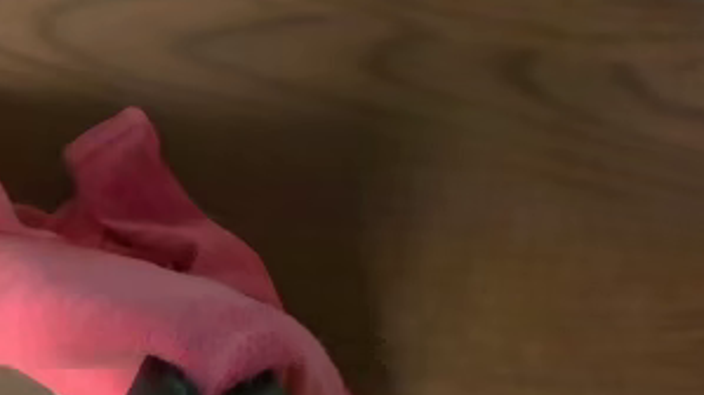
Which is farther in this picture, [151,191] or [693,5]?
[693,5]

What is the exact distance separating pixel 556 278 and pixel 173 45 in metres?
0.295

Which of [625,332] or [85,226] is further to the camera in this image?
[625,332]

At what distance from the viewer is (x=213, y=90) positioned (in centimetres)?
52.1

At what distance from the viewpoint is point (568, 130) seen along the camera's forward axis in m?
0.545

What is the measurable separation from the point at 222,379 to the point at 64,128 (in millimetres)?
464

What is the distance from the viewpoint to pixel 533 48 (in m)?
0.559

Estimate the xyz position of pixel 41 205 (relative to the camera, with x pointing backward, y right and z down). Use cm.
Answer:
(-48.3, -20.5, 0.7)

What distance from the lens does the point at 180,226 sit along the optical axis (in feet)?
1.545

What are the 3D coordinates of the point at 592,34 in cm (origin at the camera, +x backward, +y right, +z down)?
(-56.8, 16.5, -11.6)

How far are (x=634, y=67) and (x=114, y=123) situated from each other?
0.359m

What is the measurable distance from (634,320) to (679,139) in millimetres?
127

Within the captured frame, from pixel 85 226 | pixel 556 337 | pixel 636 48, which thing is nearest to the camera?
pixel 85 226

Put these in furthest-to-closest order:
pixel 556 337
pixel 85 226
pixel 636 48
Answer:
pixel 636 48, pixel 556 337, pixel 85 226

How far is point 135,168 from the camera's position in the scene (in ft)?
1.594

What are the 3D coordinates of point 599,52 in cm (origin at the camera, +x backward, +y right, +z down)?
(-56.4, 16.8, -10.2)

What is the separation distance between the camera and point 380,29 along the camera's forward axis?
550mm

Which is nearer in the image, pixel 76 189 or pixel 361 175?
pixel 76 189

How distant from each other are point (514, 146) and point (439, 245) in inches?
3.42

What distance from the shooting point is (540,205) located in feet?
1.730

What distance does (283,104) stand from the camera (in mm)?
525

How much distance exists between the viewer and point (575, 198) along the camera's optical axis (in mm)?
531

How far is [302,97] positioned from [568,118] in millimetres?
178
